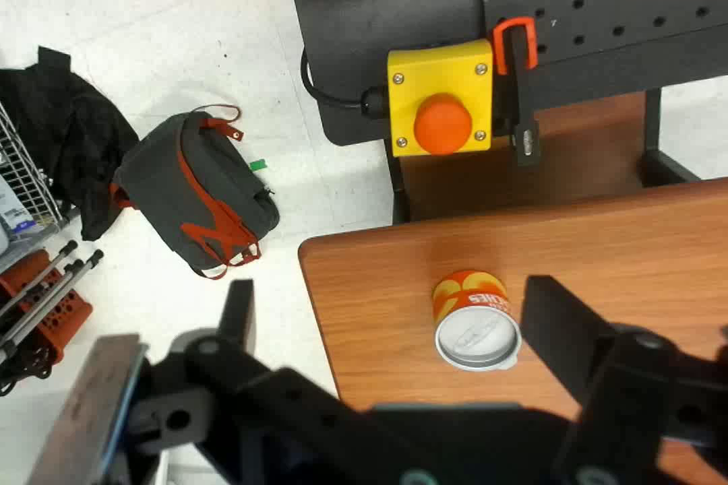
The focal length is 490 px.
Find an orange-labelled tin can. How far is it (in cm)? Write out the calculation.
Pixel: (477, 337)
Edges: (474, 270), (479, 370)
Span in the image = sqrt((479 - 474)^2 + (370 - 270)^2) = 100 px
Actual span: about 8.5 cm
Distance from the camera = focal length * actual span / span in the image = 490 * 8.5 / 100 = 41.6 cm
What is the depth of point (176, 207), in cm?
121.9
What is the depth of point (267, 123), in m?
1.31
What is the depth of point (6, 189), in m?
1.28
